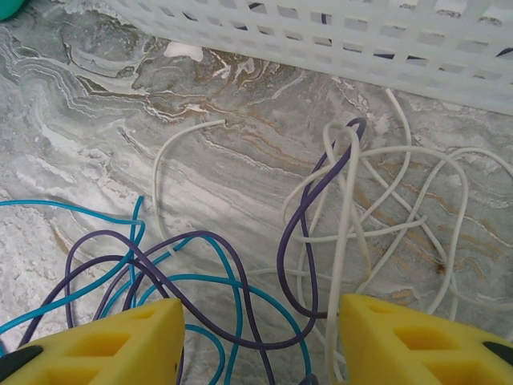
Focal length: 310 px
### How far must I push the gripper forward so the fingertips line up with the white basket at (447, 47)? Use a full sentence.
The white basket lies ahead of the gripper tips, along the gripper axis, by 0.026 m.

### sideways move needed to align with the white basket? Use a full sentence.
The lateral shift required before the jaws line up with the white basket is 0.052 m right.

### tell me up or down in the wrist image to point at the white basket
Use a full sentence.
To face the white basket head-on, the arm should shift in its camera frame up.

